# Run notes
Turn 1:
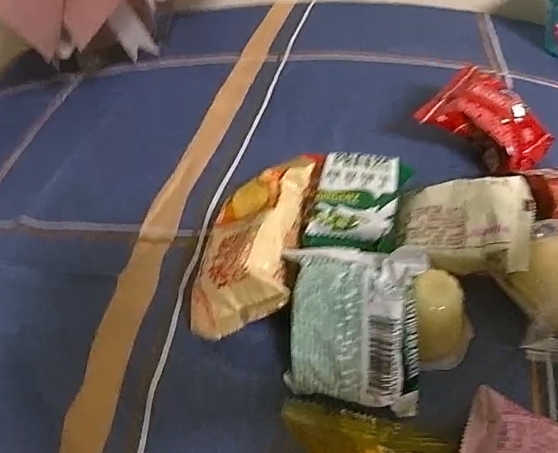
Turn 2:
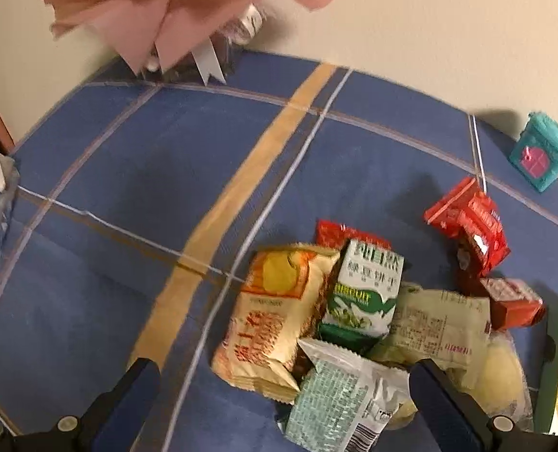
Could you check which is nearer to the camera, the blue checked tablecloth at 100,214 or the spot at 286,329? the spot at 286,329
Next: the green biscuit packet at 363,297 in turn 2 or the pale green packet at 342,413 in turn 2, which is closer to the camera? the pale green packet
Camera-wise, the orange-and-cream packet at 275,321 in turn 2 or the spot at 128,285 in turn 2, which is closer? the orange-and-cream packet at 275,321 in turn 2
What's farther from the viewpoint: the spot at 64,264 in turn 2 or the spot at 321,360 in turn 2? the spot at 64,264 in turn 2
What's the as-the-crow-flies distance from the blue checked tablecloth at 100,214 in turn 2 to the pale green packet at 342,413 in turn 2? approx. 0.257 meters
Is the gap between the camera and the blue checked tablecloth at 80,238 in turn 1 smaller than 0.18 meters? no
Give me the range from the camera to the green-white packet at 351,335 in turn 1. approx. 0.183 meters
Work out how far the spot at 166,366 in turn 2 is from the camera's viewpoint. approx. 0.175 meters
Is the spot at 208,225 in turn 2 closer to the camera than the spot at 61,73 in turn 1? yes
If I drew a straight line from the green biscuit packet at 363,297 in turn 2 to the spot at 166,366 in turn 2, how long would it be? approx. 0.139 meters
